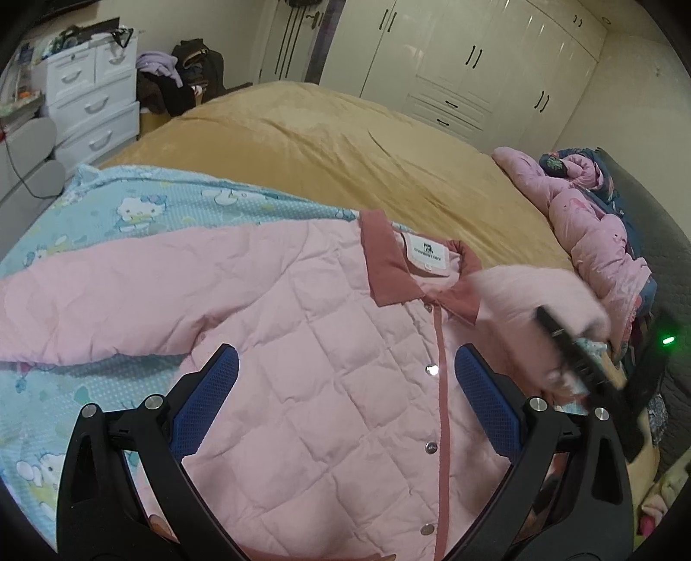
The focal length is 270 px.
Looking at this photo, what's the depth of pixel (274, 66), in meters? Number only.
2.177
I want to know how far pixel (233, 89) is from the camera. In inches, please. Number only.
85.4
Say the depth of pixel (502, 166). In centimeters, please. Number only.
125.6
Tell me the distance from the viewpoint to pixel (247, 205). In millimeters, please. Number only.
393
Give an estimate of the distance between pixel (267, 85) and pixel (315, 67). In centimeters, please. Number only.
134.9
